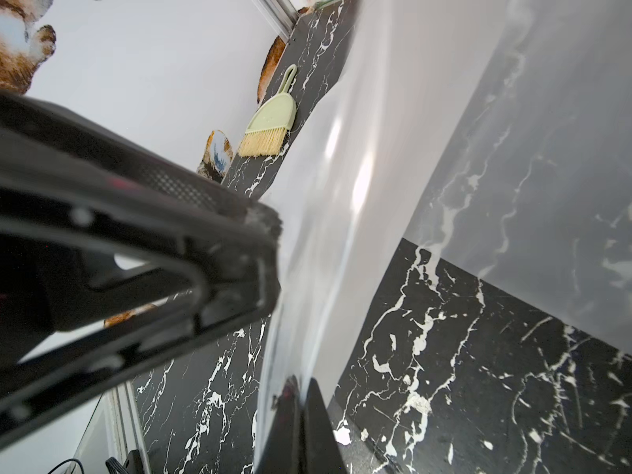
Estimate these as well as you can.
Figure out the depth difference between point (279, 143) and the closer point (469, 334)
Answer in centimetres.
20.8
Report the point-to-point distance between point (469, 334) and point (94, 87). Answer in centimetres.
55.7
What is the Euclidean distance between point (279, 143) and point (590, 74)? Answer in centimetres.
31.4
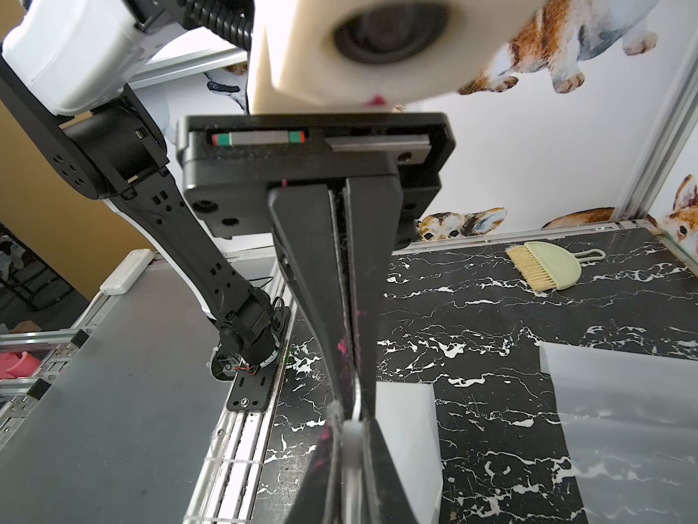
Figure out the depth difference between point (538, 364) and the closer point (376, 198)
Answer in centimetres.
33.4
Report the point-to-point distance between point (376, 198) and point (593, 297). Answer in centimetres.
56.8
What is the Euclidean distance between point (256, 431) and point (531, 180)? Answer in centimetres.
68.4
